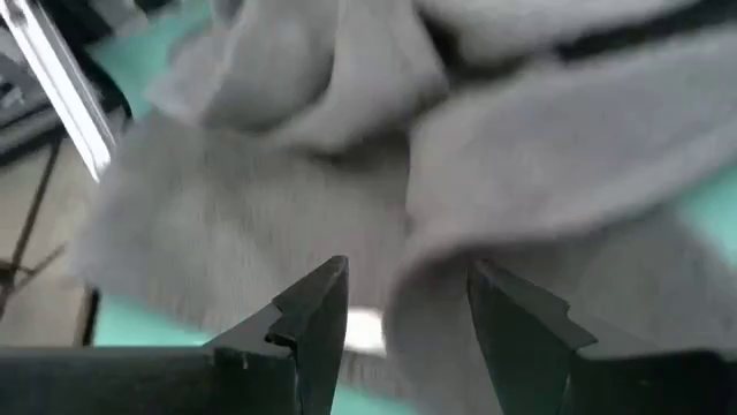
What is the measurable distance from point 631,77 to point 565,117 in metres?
0.029

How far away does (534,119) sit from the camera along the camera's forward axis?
0.140 m

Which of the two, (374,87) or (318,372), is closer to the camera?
(318,372)

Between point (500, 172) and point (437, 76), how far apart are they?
0.051 metres

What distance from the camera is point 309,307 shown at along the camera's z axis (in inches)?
2.80

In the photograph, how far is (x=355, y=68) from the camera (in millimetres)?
156

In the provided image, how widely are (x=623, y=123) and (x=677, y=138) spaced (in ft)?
0.068

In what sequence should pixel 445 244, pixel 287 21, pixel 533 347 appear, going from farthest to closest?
pixel 287 21, pixel 445 244, pixel 533 347

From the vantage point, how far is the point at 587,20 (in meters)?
0.142

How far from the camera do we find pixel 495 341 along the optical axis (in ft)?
0.279

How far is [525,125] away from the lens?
0.459 feet

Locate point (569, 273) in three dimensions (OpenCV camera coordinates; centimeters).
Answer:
(7.6, 2.5, 14.1)

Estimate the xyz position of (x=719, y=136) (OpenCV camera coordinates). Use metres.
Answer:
(0.129, -0.027, 0.136)

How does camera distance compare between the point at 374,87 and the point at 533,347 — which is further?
the point at 374,87

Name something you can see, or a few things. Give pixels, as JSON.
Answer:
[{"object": "tag", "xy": [366, 331]}]

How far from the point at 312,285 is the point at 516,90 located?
0.113m

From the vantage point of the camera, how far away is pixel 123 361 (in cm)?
3.4

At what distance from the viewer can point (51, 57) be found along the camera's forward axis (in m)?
0.241
